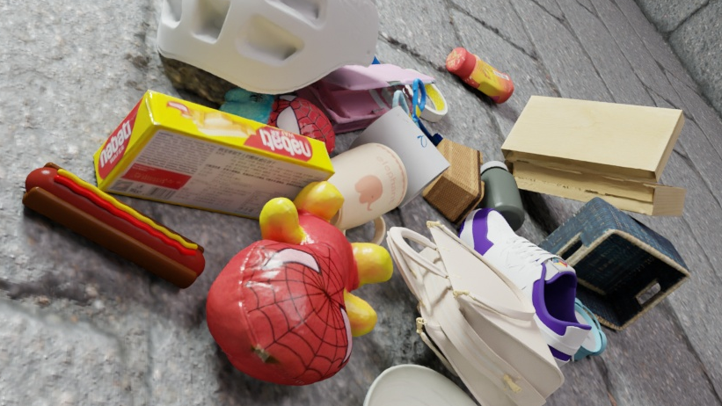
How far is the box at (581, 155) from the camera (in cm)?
121.9
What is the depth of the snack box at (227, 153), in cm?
73.7
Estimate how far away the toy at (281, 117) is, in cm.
88.7
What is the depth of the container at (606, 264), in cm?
114.6
